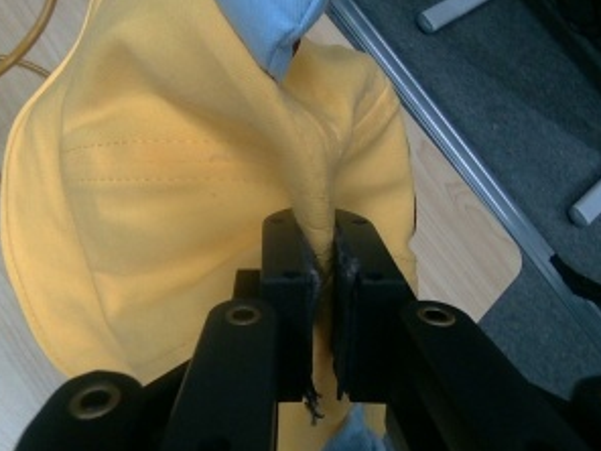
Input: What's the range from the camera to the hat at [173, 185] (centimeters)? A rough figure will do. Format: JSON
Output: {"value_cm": 13}
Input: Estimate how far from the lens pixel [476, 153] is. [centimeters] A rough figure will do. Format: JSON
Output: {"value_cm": 132}
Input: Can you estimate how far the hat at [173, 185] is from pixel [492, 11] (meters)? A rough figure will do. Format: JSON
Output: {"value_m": 1.69}
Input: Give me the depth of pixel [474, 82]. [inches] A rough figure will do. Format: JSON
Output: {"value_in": 55}
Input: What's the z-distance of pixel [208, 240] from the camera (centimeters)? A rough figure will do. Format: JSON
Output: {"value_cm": 13}
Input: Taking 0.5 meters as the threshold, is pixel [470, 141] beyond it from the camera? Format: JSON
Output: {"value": true}
